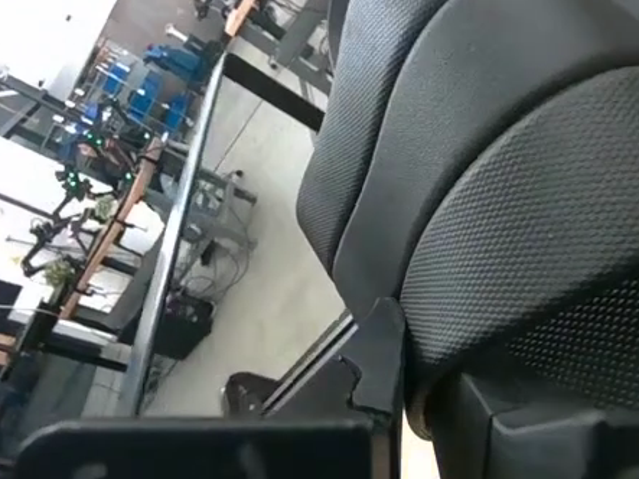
The camera sees point (432, 372) at a depth of 8 cm.
Point (228, 322) appears at a camera distance of 312 cm.
In this image, the depth of the textured black slide at (593, 221) is roughly 7 cm.
In this photo, of point (225, 199) and point (538, 156), the more distant one is point (225, 199).
The distance from point (33, 297) to the textured black slide at (593, 221) is 409 cm.
From the camera's viewpoint, the farther of point (528, 59) and point (33, 297) is point (33, 297).
Along the camera's viewing axis, point (261, 354) is 253 cm out.
